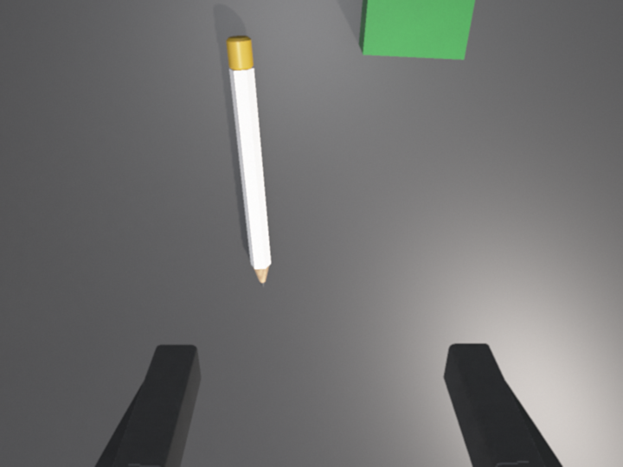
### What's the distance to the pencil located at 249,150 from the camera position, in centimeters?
20.9 centimeters

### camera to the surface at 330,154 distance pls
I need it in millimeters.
218 millimeters

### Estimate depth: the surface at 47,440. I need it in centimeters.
31.2 centimeters

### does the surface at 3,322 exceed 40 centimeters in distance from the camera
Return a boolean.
false

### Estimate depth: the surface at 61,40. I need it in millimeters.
196 millimeters

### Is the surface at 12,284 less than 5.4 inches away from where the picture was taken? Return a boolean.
false

